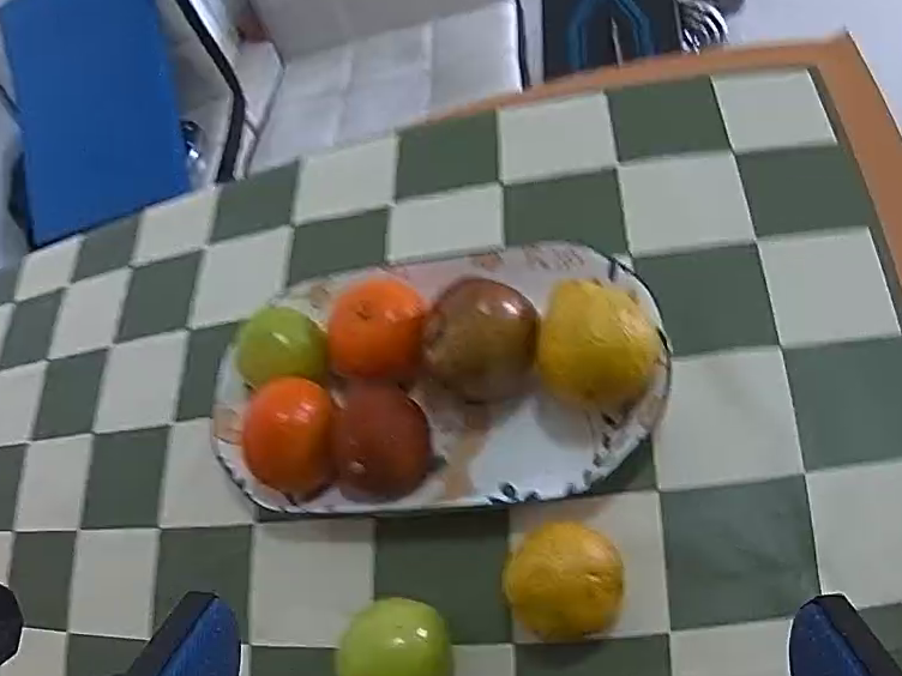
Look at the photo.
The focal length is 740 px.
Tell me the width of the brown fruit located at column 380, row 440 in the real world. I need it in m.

0.05

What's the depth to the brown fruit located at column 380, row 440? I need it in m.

0.37

